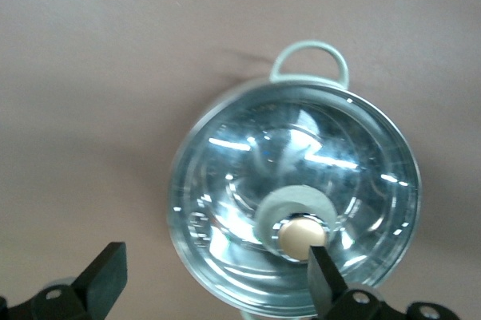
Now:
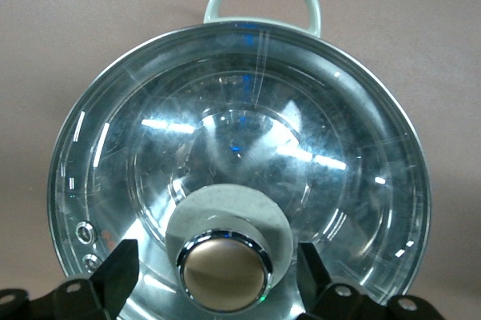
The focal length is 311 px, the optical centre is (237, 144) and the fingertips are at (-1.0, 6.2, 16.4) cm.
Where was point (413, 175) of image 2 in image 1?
[408, 173]
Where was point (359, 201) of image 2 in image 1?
[370, 190]
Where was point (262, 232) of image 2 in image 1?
[320, 214]
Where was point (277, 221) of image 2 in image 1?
[328, 207]
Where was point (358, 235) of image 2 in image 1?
[370, 215]
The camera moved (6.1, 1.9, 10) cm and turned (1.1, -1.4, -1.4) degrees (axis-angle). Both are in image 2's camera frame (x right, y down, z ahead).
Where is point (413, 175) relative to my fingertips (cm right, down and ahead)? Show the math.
In image 1: (408, 173)
Lens distortion: small
Without the rotation = (408, 173) rotated by (-1.1, 1.4, 1.4) degrees = (418, 184)
Parallax in y = 184 - 175 = 9 px, too small to triangulate
Depth: about 17.4 cm
Right of the camera: about 10.0 cm
Down from the camera: about 1.7 cm
From the fingertips = (right, down, depth) - fingertips = (10.0, 1.7, 17.4) - (-1.0, 6.2, 16.4) = (11.0, -4.5, 1.0) cm
Is that point where the fingertips would close? no
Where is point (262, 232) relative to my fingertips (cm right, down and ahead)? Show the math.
In image 1: (320, 214)
Lens distortion: small
Without the rotation = (320, 214) rotated by (-1.1, 1.4, 1.4) degrees = (327, 223)
Parallax in x = 327 - 262 = 65 px
Pixels from centre = 327 - 237 = 90 px
Depth = (focal length * move right - pixels from centre * move ahead) / parallax = (311 * 6.1 - 90 * 10) / 65 = (1897.1 - 900) / 65 = 997.1 / 65 = 15.3 cm
Right of the camera = (x - centre x) * depth / focal length = (262 - 237) * 15.3 / 311 = 1.2 cm
Down from the camera = (y - centre y) * depth / focal length = (232 - 144) * 15.3 / 311 = 4.3 cm
From the fingertips = (right, down, depth) - fingertips = (1.2, 4.3, 15.3) - (-1.0, 6.2, 16.4) = (2.2, -1.9, -1.1) cm
Is that point where the fingertips would close? no
